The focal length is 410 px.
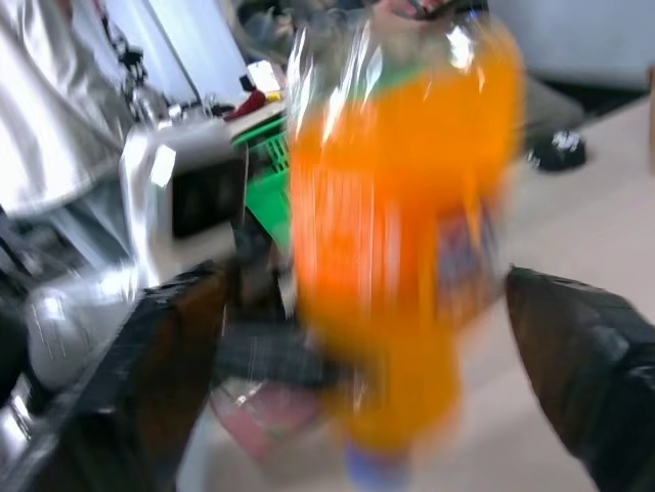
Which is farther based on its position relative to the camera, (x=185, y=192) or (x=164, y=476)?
(x=185, y=192)

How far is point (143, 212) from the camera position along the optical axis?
16.1cm

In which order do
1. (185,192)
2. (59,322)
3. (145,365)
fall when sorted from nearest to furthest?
(145,365), (185,192), (59,322)

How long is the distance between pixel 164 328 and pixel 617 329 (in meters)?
0.074

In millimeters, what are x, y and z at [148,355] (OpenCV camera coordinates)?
(-27, 16, 62)

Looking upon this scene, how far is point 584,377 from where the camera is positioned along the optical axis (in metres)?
0.070

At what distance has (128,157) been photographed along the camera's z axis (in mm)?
161

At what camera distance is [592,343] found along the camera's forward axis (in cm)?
6.7

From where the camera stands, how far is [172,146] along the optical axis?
15.1 cm

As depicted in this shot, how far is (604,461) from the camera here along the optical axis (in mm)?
67

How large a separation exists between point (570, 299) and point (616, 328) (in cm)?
1.1

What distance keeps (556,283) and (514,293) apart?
13mm

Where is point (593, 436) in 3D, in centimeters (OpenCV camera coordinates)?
(4.6, 3.2, 6.9)

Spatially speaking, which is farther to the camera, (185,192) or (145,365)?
(185,192)

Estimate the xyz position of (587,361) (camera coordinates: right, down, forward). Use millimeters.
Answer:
(45, 19, 69)

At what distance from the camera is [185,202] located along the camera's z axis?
16.0cm

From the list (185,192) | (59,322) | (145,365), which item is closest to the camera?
(145,365)

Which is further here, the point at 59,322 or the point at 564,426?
the point at 59,322

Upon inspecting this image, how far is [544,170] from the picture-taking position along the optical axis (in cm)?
52.2

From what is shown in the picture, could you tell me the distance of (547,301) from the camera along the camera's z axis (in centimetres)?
8.2

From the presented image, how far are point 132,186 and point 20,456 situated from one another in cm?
12.7

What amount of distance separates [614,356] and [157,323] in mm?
73
